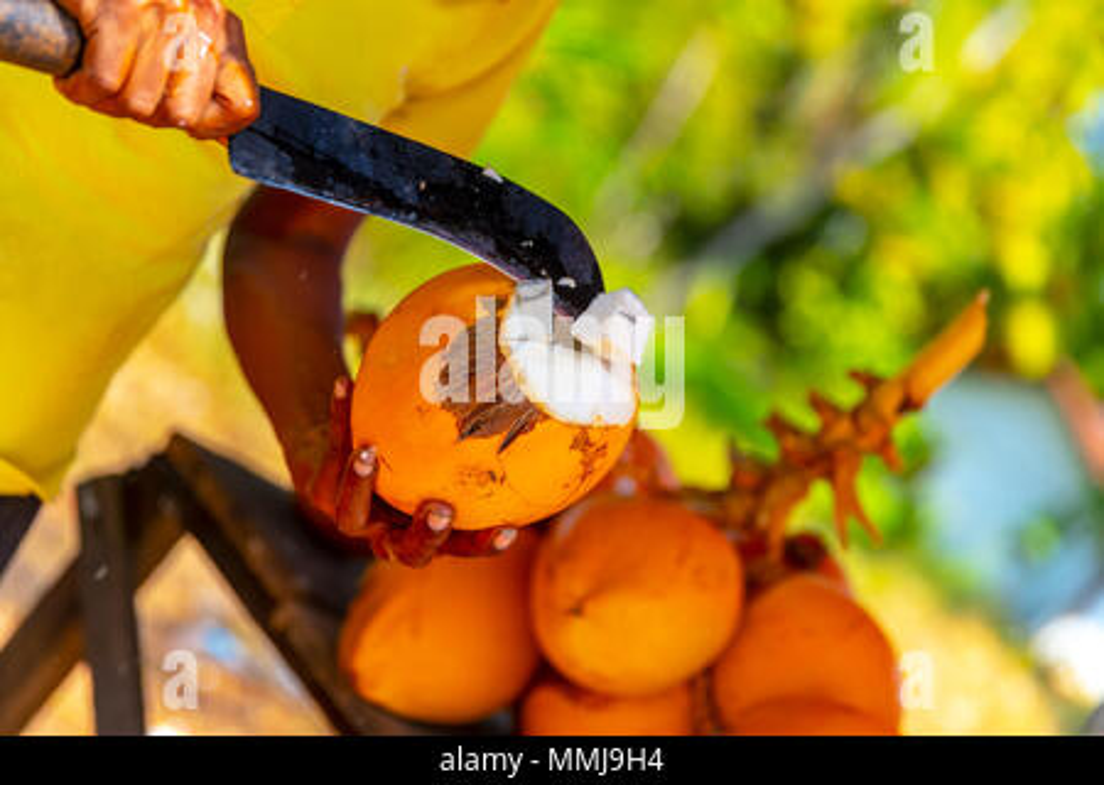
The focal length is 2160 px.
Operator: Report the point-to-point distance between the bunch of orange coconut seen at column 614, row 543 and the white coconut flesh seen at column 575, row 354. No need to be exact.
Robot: Around 1 ft.
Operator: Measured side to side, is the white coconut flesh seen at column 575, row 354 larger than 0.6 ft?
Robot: nope
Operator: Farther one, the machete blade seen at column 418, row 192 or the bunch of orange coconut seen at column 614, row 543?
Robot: The bunch of orange coconut is more distant.
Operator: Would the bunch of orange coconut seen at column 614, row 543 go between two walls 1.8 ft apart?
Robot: yep
